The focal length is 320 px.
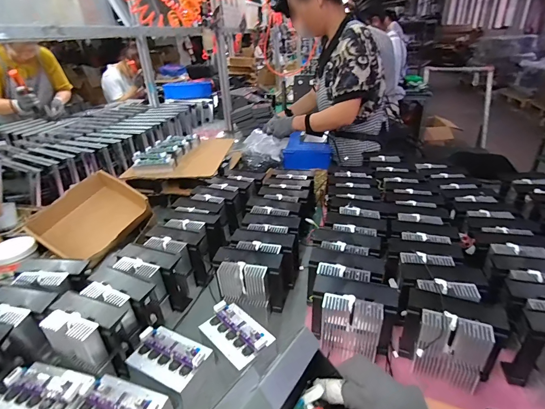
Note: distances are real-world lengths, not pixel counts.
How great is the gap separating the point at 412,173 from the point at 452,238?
304 mm

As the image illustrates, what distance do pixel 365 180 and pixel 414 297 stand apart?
0.449m

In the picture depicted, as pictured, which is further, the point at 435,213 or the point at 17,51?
the point at 17,51

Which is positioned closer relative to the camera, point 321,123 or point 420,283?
point 420,283

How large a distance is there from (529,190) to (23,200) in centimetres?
146.9

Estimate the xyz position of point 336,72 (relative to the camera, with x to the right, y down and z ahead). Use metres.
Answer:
(0.217, -0.444, 1.070)

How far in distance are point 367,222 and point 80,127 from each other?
143.8cm

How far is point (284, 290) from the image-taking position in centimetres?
69.0

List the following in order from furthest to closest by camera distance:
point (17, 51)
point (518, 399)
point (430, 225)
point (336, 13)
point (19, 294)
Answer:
point (17, 51)
point (336, 13)
point (430, 225)
point (19, 294)
point (518, 399)

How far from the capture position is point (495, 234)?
0.647 m

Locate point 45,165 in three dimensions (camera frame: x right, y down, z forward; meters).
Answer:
(-0.766, -0.133, 1.084)

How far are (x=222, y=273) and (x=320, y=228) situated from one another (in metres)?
0.232

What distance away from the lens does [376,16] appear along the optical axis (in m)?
2.029

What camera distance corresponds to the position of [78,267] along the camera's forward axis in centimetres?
62.3

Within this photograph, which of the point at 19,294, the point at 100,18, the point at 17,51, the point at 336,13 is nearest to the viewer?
the point at 19,294

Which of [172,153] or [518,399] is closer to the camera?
[518,399]

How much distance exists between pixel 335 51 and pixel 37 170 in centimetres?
106.8

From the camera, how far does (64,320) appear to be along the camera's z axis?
0.505 m

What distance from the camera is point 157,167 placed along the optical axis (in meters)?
1.023

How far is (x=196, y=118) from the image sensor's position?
77.90 inches

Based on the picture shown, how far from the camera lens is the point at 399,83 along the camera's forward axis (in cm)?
215.7

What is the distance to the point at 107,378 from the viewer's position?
1.643 feet

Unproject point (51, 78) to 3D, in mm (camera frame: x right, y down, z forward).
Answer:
(-1324, -754, 1918)
